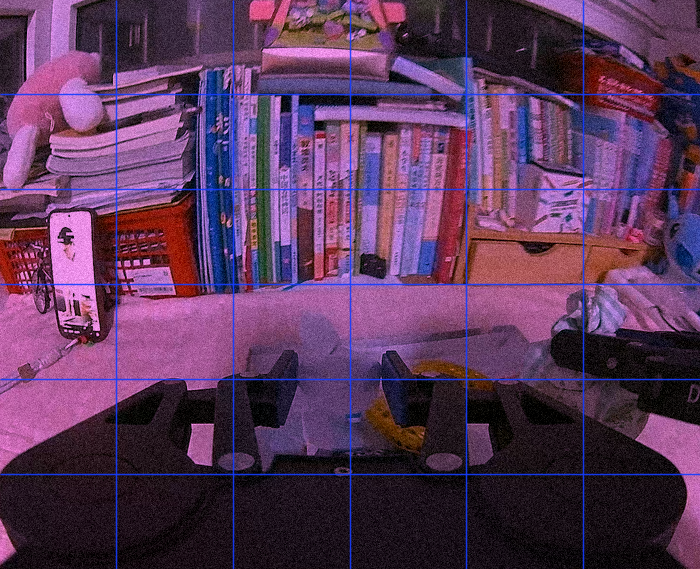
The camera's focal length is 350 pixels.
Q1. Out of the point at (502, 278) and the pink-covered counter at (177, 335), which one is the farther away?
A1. the point at (502, 278)

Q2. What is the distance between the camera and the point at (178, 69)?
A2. 0.325 m

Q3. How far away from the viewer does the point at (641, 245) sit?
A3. 0.520 m

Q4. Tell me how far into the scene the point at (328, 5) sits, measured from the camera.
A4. 0.377 m

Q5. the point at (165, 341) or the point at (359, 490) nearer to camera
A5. the point at (359, 490)

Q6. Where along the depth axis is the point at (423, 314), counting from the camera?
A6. 0.455 m

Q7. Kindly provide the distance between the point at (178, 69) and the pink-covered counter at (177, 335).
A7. 0.319 m

